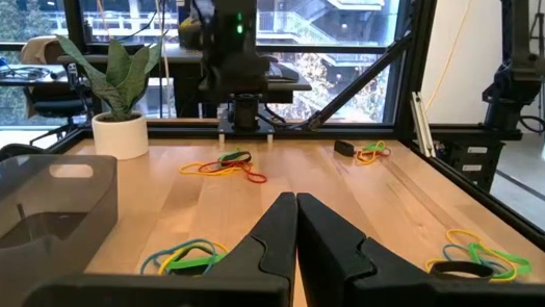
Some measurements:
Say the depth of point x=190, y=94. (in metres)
1.080 metres
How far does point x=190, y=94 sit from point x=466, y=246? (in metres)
0.884 metres
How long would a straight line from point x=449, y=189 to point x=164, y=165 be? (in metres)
0.491 metres
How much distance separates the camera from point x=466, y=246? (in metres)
0.418 metres
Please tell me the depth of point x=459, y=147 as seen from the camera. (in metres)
0.810 metres
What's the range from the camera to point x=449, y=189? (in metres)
0.564 metres
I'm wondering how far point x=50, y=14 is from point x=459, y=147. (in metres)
3.316 metres
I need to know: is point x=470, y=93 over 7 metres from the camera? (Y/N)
N
